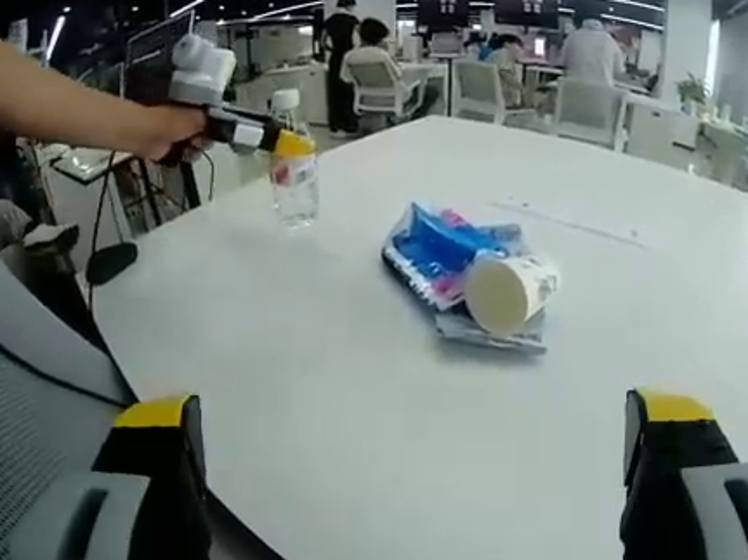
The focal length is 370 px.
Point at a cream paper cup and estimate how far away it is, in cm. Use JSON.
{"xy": [511, 292], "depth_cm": 30.7}
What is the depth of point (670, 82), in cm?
390.9
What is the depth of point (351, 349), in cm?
33.7
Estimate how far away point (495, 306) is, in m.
0.320
